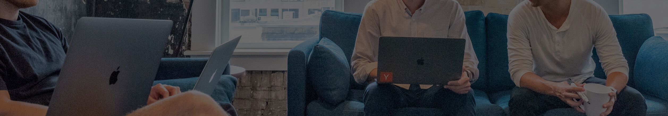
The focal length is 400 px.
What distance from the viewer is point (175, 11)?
2.43 m

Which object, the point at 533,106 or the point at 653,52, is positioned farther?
the point at 653,52

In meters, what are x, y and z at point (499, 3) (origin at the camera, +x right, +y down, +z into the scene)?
(0.98, -0.32, 2.40)

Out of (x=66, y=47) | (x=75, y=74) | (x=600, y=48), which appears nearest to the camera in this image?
(x=75, y=74)

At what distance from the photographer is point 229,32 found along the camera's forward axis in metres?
2.65

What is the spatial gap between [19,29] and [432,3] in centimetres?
139

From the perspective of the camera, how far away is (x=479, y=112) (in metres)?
1.55

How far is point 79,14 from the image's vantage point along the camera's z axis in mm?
2242

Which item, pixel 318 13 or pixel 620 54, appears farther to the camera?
pixel 318 13

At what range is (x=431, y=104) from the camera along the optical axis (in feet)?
4.73

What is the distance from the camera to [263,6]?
2627 mm

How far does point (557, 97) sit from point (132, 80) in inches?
53.9

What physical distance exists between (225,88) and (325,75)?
0.38 m

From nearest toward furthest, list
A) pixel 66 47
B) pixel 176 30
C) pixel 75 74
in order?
pixel 75 74, pixel 66 47, pixel 176 30

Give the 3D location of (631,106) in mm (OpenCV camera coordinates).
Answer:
(982, 159, 1332)

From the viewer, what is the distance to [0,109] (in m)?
0.85

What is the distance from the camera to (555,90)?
4.57 ft

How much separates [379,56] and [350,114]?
37 cm

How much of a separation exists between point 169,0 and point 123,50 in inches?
72.2

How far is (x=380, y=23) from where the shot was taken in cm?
168

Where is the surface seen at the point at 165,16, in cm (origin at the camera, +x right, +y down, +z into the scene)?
(-101, -25, 242)

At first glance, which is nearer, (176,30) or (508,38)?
(508,38)

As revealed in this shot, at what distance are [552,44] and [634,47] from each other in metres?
0.63
